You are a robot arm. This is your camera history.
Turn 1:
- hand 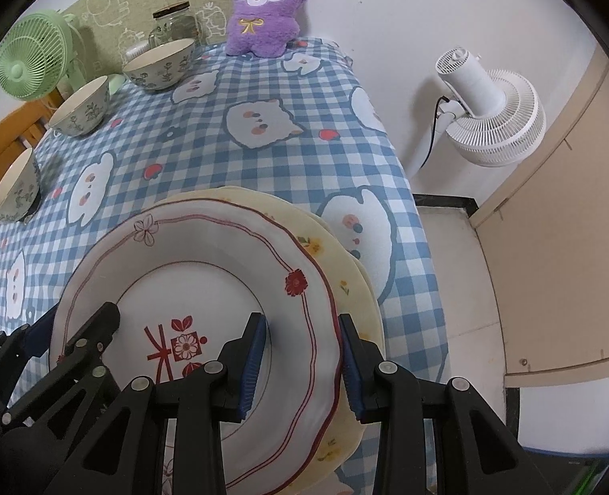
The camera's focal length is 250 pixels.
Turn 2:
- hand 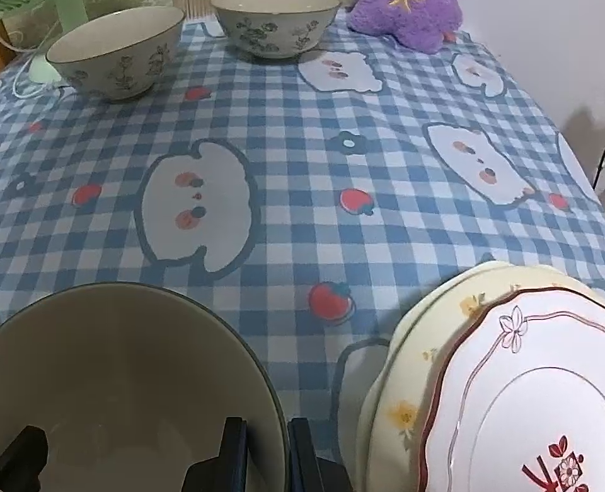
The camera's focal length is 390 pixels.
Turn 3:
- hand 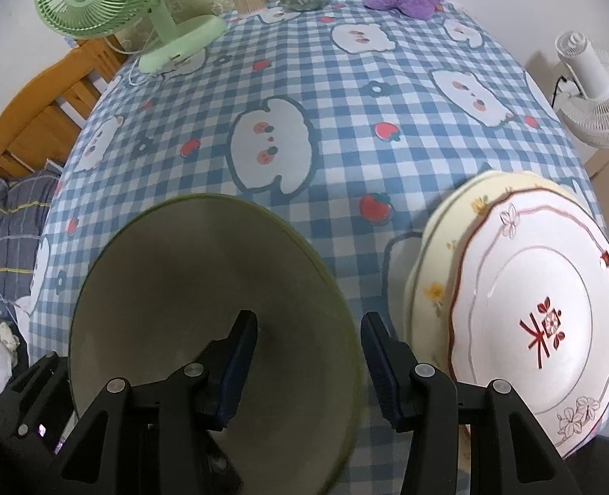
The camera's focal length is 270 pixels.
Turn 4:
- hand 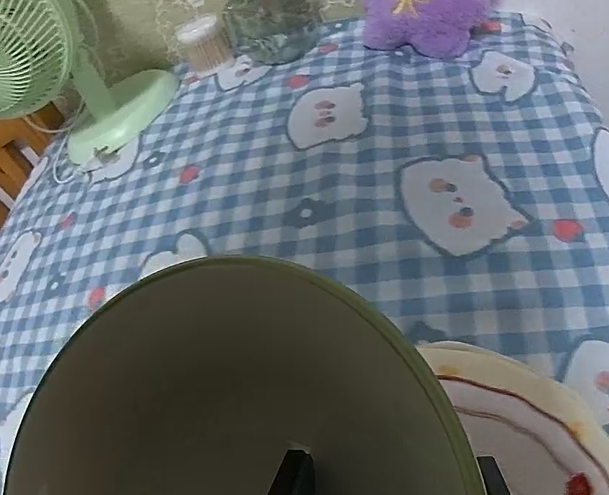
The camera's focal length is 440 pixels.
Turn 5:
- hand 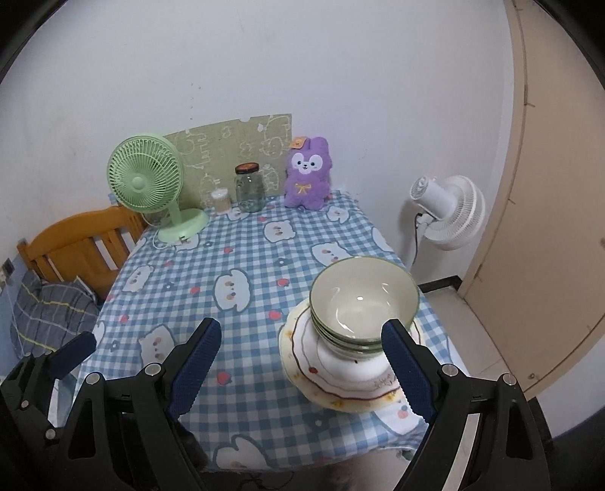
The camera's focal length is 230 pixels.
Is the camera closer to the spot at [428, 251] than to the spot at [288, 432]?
No.

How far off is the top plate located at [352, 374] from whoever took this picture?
Approx. 278 mm.

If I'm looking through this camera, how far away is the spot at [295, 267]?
Approx. 486 mm.

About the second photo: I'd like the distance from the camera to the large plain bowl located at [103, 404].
Approx. 133 mm.

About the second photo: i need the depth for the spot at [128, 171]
Approx. 259 mm.

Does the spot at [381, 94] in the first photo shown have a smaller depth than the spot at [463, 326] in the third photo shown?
No.

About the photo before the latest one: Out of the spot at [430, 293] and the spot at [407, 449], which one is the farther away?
The spot at [430, 293].

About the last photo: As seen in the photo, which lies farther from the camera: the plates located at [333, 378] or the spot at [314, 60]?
The spot at [314, 60].

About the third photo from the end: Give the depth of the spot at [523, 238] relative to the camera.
Approx. 129 mm.

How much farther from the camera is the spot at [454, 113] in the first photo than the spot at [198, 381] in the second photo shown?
297 mm.

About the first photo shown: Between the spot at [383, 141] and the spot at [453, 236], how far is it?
Approx. 1043 mm.

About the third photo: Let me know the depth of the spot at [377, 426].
Approx. 141 mm.

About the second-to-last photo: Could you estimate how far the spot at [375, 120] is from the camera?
Approx. 383 mm.

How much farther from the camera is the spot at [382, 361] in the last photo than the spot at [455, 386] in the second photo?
154 mm.

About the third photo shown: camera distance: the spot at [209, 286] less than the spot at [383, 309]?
Yes.

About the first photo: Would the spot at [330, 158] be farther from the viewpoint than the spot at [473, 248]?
No.

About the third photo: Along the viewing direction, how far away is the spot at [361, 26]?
Approx. 283 mm.

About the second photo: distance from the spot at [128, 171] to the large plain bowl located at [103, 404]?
Approx. 180 mm.

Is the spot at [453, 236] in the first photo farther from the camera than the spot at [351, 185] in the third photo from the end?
Yes.

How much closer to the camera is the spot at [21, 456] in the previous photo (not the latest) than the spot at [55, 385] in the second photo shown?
25 mm.

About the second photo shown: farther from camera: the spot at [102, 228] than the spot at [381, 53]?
No.

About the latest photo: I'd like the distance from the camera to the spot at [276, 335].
Approx. 360 mm.

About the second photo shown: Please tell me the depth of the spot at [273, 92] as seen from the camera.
Approx. 331 mm.

